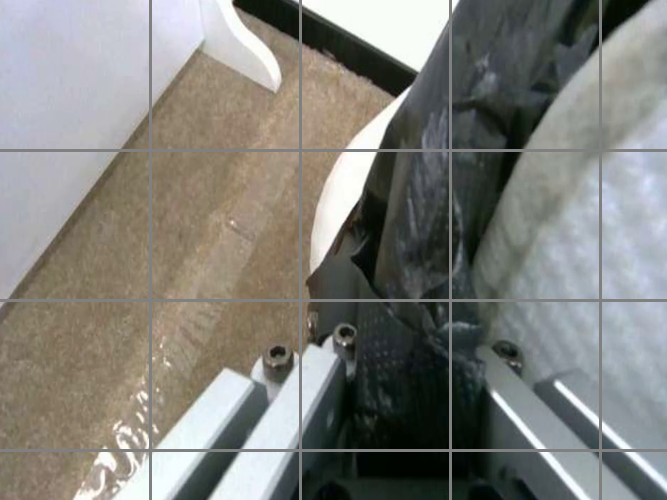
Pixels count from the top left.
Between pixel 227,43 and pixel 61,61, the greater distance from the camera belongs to pixel 227,43.
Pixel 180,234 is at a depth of 45.8 cm.
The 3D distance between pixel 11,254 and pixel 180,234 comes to 16.8 cm.
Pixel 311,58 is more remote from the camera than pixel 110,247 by 18.3 cm.
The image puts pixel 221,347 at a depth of 41.7 cm.
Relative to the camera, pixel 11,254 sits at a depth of 36.6 cm.
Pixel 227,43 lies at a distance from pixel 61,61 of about 24.7 cm.
